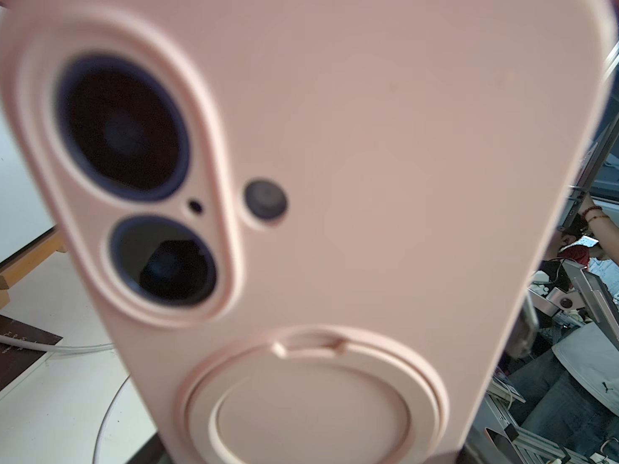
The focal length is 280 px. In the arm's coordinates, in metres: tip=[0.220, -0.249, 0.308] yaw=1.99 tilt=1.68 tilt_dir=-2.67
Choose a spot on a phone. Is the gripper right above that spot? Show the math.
Phone: pixel (258, 216)
Spot straight below the gripper: below the image
Error right in the image ≈ -0.038 m
Error up in the image ≈ -0.030 m (measured in the arm's xy plane; from this camera angle, the point appears above the landing spot)
Image right, in the arm's axes = (cos(yaw), sin(yaw)) = (cos(1.99), sin(1.99)) = (-0.407, 0.913)
Image up, in the arm's axes = (-sin(yaw), cos(yaw)) = (-0.913, -0.407)
Move = error right × image right + error up × image up = -0.038 × (-0.407, 0.913) + (-0.030) × (-0.913, -0.407) = (0.043, -0.022) m
Goal = tip + move = (0.220, -0.249) + (0.043, -0.022) = (0.263, -0.271) m
Distance to move = √(0.043² + (-0.022)²) = 0.048 m
Lined up (within 0.02 m)? 0.048 ≥ 0.02, so no
